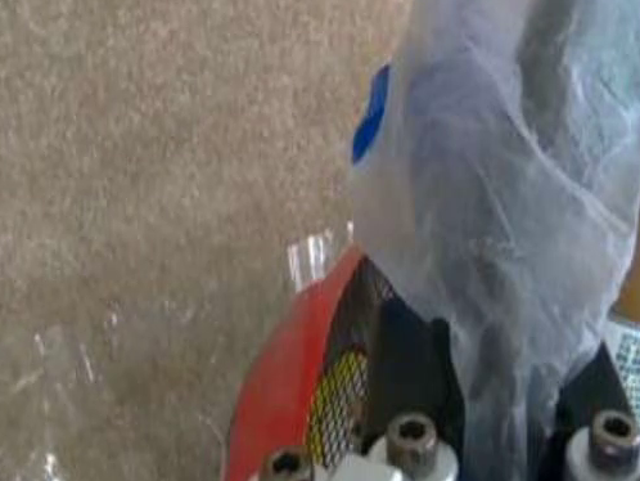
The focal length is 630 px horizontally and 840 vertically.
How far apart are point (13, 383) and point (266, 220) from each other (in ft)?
0.51

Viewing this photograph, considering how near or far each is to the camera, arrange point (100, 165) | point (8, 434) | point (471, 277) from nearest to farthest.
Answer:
point (471, 277) < point (8, 434) < point (100, 165)

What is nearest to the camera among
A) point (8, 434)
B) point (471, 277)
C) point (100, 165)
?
point (471, 277)

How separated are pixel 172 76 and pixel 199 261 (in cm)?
8.7

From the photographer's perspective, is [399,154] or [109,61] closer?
[399,154]

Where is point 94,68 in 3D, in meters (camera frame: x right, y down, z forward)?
(-0.127, -0.073, 0.388)

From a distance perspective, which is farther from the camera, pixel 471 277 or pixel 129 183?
pixel 129 183

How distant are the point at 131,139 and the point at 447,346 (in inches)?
12.25

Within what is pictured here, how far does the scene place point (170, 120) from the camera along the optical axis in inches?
15.79

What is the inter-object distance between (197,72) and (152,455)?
6.94 inches

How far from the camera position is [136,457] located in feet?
1.20

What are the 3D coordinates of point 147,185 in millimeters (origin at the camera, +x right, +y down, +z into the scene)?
(-99, -23, 390)

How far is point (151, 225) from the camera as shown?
1.272ft

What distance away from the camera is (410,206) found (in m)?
0.12

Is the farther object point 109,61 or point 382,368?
point 109,61

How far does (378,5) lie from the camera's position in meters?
0.48

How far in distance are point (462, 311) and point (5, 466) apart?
0.997 feet

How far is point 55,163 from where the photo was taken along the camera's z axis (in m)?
0.37

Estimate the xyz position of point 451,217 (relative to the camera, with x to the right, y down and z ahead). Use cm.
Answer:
(2.5, -0.3, 11.5)

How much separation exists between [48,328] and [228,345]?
9.7cm

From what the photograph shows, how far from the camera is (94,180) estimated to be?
0.38 metres

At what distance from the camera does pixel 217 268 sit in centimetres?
40.0

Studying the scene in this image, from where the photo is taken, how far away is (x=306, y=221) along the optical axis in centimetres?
42.9
